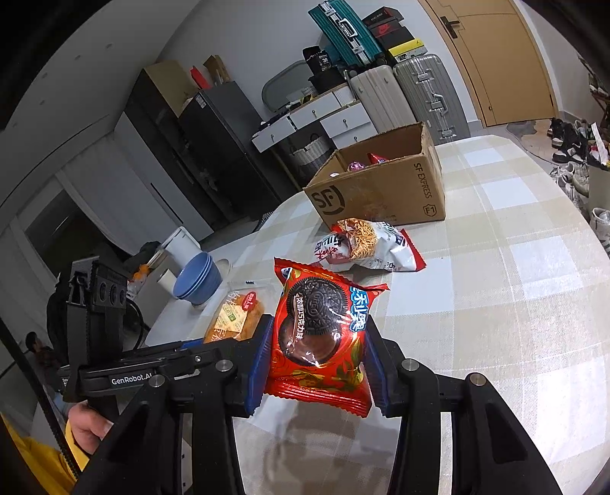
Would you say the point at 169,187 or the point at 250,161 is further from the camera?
the point at 169,187

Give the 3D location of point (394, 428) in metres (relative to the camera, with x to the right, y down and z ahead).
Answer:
(0.069, 0.144, 0.159)

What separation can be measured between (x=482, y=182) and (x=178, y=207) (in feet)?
12.19

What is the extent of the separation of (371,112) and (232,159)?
1457 mm

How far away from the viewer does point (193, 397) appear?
62 millimetres

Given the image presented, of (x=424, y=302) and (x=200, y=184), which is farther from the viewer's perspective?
(x=200, y=184)

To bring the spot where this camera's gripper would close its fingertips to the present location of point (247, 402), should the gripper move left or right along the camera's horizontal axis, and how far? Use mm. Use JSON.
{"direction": "left", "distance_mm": 23}

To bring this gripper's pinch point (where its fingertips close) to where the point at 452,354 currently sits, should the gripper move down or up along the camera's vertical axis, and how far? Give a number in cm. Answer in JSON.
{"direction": "down", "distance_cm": 4.8}

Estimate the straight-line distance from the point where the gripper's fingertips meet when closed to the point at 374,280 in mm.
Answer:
194

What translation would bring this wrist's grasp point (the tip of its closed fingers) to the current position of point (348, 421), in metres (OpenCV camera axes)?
(0.030, 0.114, 0.057)

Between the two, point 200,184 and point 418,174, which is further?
point 200,184

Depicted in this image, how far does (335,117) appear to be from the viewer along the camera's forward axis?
1.59m

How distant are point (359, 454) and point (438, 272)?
0.22 m

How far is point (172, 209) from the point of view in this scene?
313.0cm

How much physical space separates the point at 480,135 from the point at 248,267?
2.18 meters

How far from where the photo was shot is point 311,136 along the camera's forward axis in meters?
1.89

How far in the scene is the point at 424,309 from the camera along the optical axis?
0.23 m

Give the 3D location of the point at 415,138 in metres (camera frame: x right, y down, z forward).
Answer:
(0.192, -0.243, 0.373)

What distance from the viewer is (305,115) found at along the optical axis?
1.65 meters

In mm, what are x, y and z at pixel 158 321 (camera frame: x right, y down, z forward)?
(-823, 300, 996)

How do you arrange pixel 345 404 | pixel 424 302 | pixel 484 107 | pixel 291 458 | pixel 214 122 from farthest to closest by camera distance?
pixel 214 122 > pixel 484 107 > pixel 424 302 > pixel 291 458 > pixel 345 404

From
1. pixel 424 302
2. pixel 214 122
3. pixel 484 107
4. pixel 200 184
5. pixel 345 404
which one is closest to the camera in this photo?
pixel 345 404

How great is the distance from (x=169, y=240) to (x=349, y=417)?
1.18m

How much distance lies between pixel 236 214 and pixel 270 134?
1.30 meters

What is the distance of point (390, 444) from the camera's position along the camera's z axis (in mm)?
149

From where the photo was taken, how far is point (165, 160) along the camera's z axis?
8.133 ft

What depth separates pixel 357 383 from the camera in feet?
0.34
